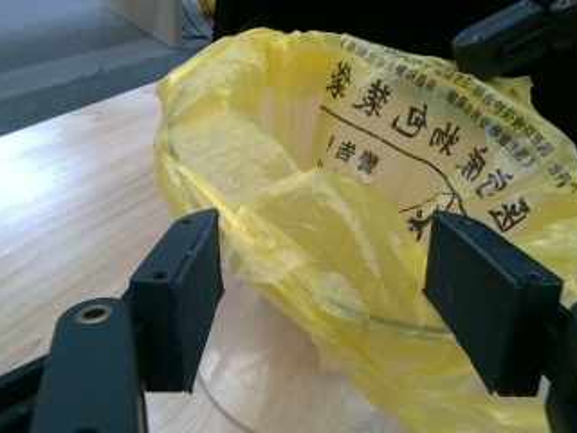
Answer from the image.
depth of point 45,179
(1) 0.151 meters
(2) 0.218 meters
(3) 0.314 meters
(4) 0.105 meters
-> (3)
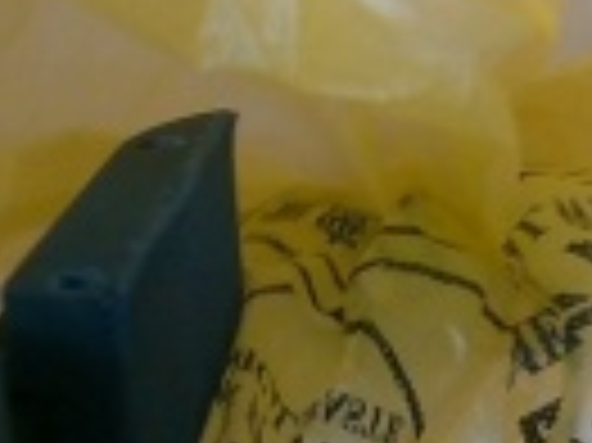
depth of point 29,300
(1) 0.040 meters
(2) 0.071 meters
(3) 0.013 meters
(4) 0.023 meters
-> (2)
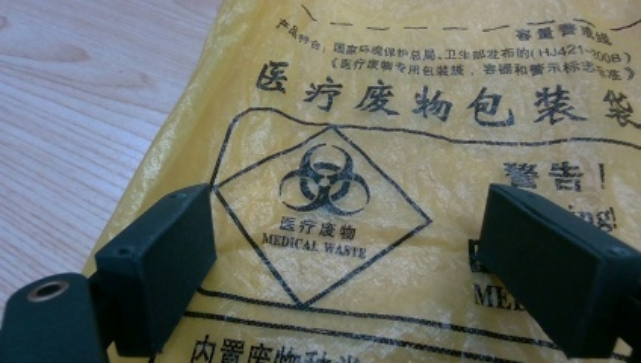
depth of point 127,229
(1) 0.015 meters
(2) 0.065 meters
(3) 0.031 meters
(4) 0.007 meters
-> (2)
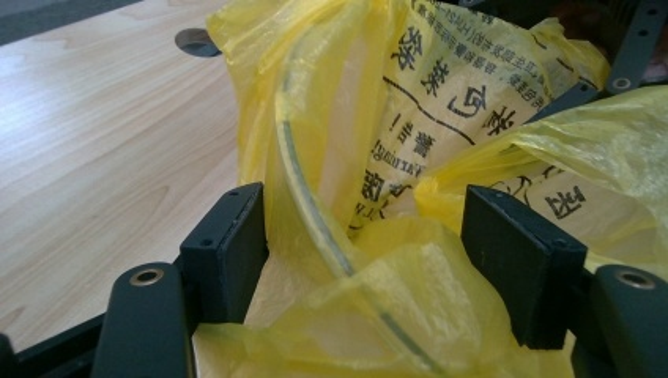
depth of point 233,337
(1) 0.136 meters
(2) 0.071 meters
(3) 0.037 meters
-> (2)
